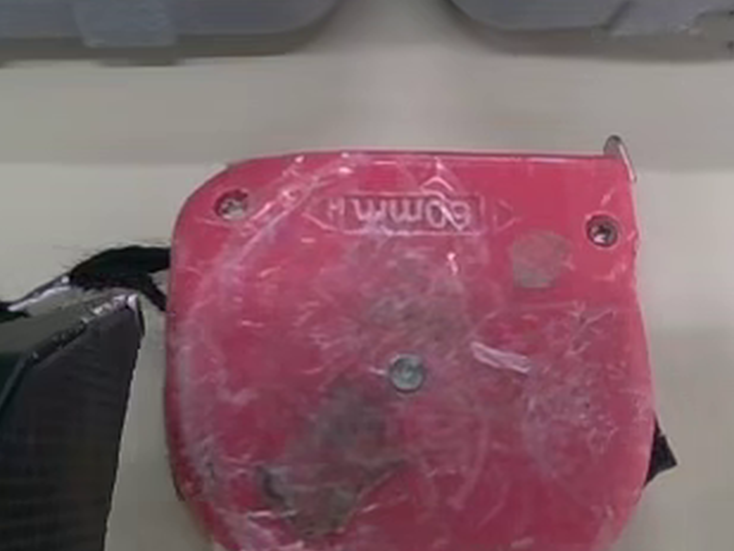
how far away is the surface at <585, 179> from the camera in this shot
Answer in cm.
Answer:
11.1 cm
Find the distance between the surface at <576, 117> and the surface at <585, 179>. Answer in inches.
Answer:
1.0 in
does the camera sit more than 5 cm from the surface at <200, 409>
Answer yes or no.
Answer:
yes
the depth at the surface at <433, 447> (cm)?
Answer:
9.9 cm
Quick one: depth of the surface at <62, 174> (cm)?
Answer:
12.5 cm
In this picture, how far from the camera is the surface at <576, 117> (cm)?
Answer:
13.4 cm
